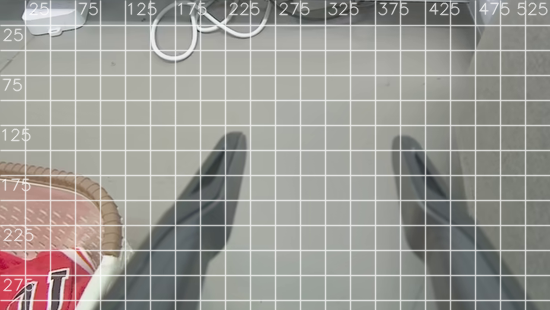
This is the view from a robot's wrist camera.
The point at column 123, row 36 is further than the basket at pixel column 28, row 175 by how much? About 34.9 cm.
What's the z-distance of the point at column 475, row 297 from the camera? About 6.0 cm.
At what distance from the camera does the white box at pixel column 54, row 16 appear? About 65.5 cm.
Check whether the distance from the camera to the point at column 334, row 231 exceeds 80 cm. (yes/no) No.
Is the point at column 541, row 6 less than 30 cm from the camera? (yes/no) Yes.
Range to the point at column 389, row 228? About 40.1 cm.
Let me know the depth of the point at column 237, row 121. About 51.0 cm.
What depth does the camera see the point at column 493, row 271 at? About 6.3 cm.
